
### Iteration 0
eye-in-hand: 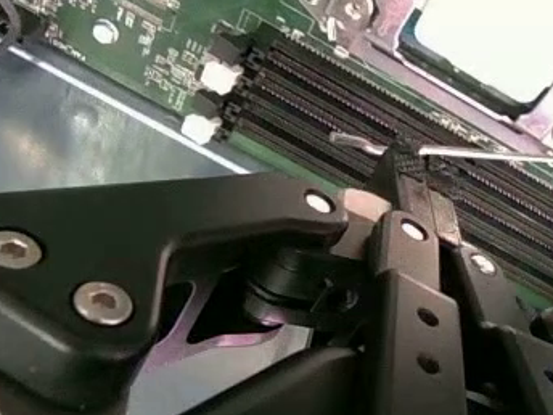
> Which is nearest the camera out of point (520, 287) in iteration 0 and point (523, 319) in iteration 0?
point (523, 319) in iteration 0

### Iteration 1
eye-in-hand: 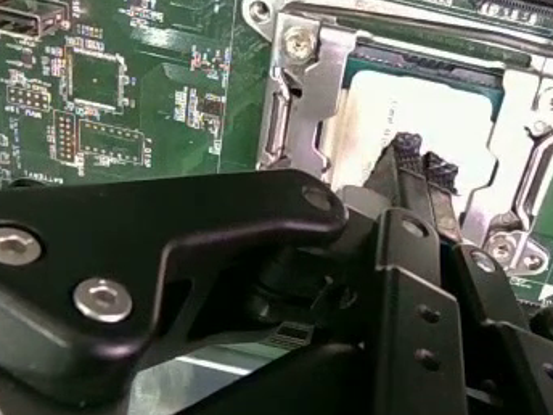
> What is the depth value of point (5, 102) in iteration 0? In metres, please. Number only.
0.200
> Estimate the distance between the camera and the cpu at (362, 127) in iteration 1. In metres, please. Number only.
0.174
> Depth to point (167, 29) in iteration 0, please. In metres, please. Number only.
0.201
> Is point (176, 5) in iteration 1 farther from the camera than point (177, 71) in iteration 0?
No.
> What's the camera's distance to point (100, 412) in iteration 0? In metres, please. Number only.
0.074
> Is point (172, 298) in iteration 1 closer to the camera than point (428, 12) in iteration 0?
Yes.
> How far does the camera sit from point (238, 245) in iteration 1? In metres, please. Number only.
0.098
